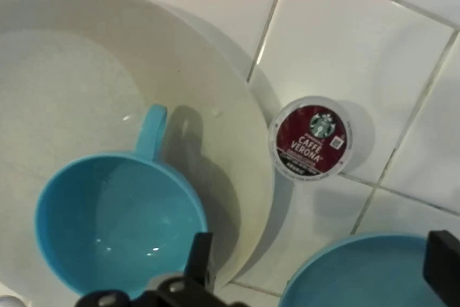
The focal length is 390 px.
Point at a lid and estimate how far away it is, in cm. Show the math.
Position in the image: (309, 136)
Endpoints: (307, 96), (312, 180)
Size in the image = sqrt((312 - 307)^2 + (180 - 96)^2) = 84 px
Actual size: about 4.9 cm
Distance = focal length * actual size / size in the image = 390 * 4.9 / 84 = 22.8 cm
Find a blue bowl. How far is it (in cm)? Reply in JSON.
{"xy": [359, 292], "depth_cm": 30.8}
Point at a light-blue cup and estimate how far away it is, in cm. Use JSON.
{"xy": [120, 214], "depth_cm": 27.9}
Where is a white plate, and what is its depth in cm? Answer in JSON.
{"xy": [51, 69], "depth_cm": 23.9}
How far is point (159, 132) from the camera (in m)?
0.23
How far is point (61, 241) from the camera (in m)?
0.25
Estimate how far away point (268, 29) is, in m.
0.24
